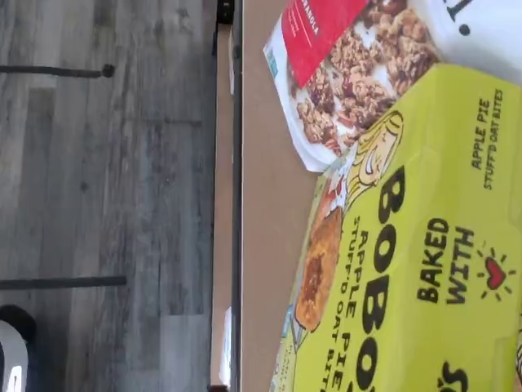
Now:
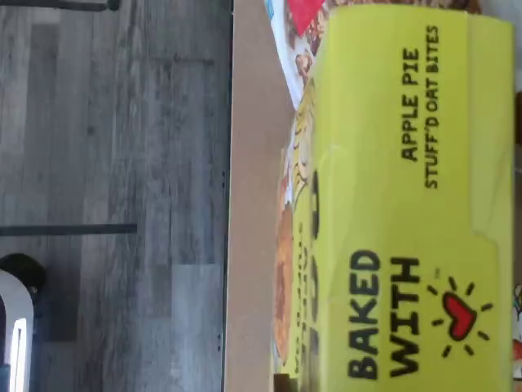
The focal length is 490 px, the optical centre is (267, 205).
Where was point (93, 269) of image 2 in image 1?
[82, 321]
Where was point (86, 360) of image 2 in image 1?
out of view
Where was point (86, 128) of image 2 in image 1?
[80, 184]
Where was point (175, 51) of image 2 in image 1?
[166, 114]
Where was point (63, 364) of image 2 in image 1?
out of view
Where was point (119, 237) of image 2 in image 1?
[108, 289]
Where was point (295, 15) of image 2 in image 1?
[297, 72]
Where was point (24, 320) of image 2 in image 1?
[19, 368]
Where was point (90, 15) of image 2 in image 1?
[85, 82]
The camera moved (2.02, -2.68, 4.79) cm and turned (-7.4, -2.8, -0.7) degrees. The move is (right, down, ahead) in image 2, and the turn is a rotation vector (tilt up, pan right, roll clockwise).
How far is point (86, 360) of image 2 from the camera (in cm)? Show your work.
Match in image 1: out of view, so can't triangulate
Estimated depth ≈ 91.9 cm
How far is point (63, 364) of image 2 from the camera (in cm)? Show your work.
Match in image 1: out of view, so can't triangulate
Estimated depth ≈ 91.4 cm
